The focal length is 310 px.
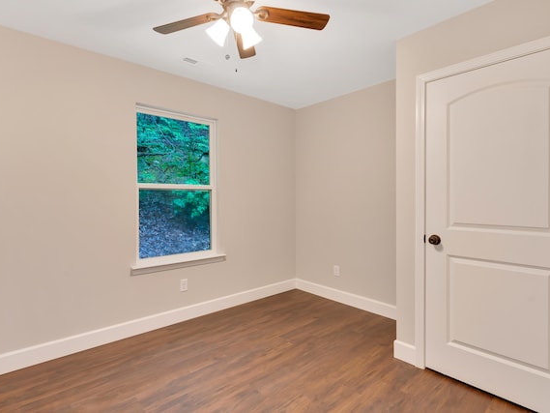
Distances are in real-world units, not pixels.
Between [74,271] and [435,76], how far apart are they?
122 inches

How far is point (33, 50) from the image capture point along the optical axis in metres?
2.22

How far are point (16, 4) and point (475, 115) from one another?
3.00 m

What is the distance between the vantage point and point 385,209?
3.25m

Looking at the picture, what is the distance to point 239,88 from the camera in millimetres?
3390

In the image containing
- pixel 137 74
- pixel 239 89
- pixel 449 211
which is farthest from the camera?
pixel 239 89

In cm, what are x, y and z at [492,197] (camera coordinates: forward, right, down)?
(196, 136, -5)

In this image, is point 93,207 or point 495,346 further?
point 93,207

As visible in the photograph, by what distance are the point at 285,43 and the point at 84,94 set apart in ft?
5.53

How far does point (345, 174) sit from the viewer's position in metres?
3.59

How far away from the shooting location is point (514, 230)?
6.23 ft

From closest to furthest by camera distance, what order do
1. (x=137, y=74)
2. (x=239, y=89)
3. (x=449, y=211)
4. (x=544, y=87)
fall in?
(x=544, y=87), (x=449, y=211), (x=137, y=74), (x=239, y=89)

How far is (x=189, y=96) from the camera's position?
3.11 metres

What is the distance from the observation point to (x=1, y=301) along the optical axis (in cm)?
211

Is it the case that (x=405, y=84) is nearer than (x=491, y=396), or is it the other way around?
(x=491, y=396)

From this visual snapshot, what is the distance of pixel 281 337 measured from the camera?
275 cm

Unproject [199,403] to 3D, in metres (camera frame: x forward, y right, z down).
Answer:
(1.85, -0.46, 1.21)

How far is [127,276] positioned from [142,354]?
0.69 meters

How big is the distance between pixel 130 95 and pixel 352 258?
2.85 metres

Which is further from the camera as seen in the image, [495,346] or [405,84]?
[405,84]

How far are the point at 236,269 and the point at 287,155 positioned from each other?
164cm

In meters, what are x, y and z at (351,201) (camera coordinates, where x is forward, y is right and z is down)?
(3.54, 0.87, -0.06)

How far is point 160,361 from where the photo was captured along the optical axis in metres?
2.32
